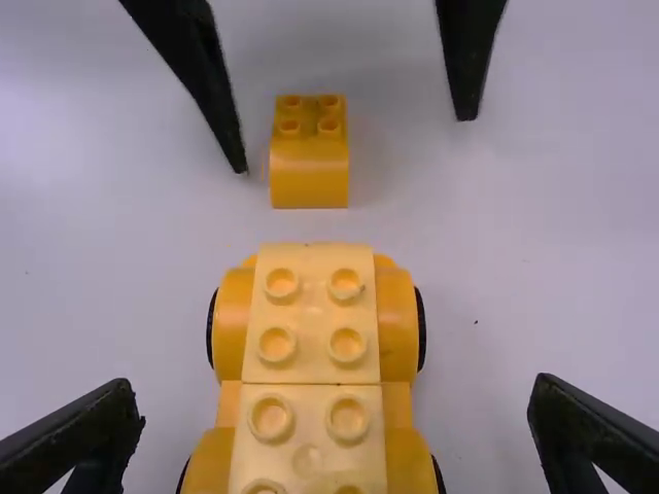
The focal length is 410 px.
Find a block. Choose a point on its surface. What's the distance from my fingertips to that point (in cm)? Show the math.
Where the fingertips would meet: at (333, 399), depth ≈ 9.5 cm
Block: at (310, 175), depth ≈ 15.9 cm
Forward = object depth − fingertip depth = 15.9 − 9.5 = 6.4 cm
Right of the fingertips ≈ -0.9 cm
Down from the fingertips ≈ -6.5 cm
Distance = √(forward² + right² + down²) = √(6.4² + (-0.9)² + (-6.5)²) = 9.2 cm
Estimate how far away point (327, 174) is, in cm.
15.9
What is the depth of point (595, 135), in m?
0.192
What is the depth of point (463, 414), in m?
0.121
